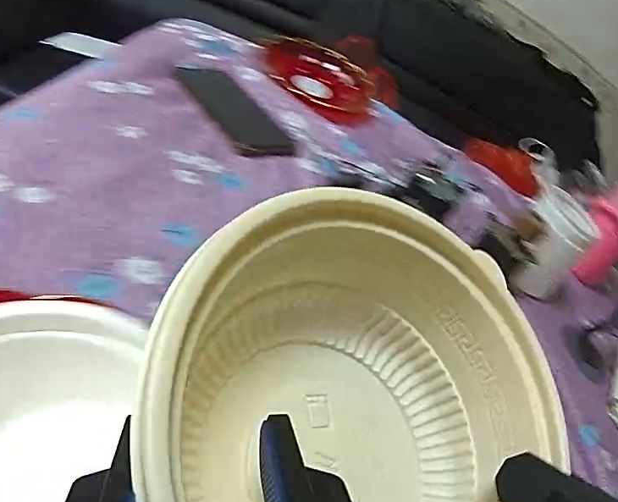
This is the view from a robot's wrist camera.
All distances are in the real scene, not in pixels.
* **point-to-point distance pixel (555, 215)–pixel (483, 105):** 109 cm
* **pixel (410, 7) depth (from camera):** 143 cm
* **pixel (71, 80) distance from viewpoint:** 45 cm
